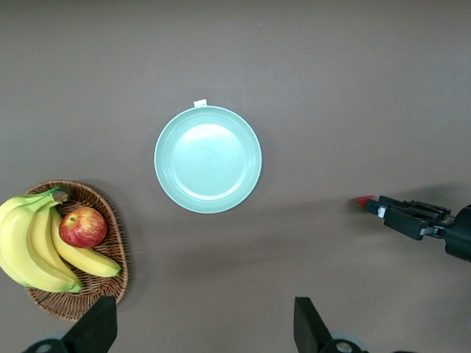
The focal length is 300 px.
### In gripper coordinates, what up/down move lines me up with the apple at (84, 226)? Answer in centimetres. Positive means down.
3.4

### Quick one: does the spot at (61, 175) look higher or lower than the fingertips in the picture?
higher

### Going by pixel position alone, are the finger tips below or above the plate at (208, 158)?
below

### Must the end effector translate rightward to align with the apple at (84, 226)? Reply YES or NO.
NO

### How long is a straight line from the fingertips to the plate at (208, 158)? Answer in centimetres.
42.3

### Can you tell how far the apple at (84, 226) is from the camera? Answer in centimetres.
52.2

